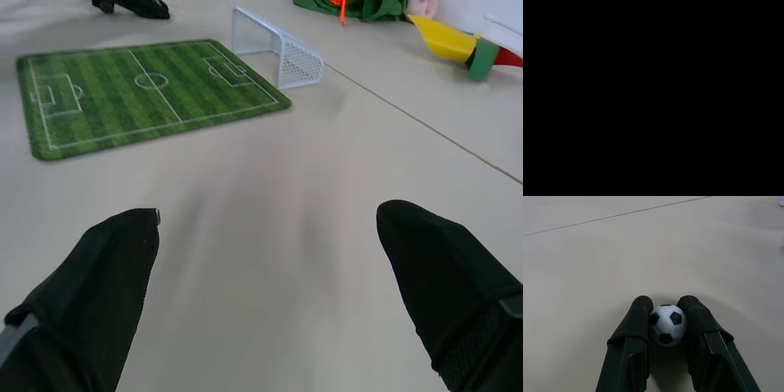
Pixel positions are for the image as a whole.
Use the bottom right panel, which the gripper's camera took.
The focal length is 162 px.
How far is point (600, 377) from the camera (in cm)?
5.1
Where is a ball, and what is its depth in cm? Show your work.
Location: (667, 324)
Edges: (668, 304), (668, 346)
Span in pixels = 346 - 304 = 42 px
Real span ≈ 2.0 cm
Depth = focal length * real span / span in pixels = 162 * 2.0 / 42 = 7.7 cm
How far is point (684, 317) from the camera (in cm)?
7.7
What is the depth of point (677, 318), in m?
0.075
